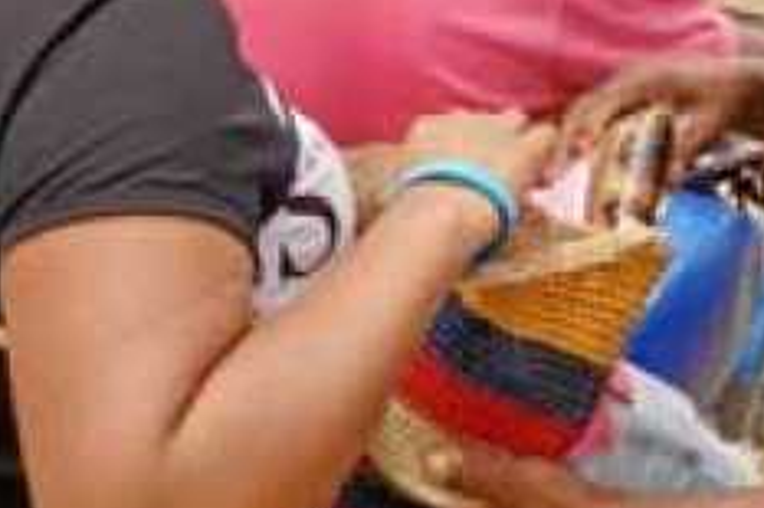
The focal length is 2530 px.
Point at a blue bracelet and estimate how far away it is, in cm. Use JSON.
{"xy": [477, 188], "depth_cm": 129.4}
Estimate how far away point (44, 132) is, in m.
1.191
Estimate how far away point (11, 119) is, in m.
1.203
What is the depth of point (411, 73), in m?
1.600
